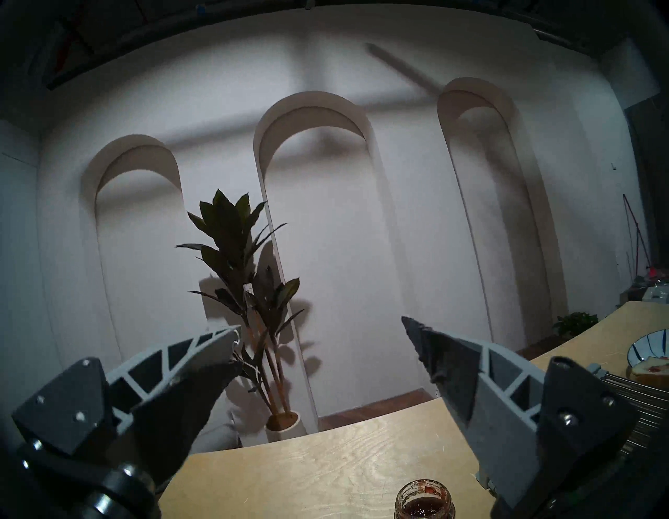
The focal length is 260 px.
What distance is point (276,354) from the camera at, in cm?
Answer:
That's 147.6cm.
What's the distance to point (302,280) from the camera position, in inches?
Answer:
Around 69.0in.
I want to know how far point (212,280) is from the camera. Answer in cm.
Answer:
Looks like 150.9cm.
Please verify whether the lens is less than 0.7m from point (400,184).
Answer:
no
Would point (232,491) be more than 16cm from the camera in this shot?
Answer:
yes
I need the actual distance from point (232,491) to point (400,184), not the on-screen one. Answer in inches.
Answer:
It comes to 65.8in.
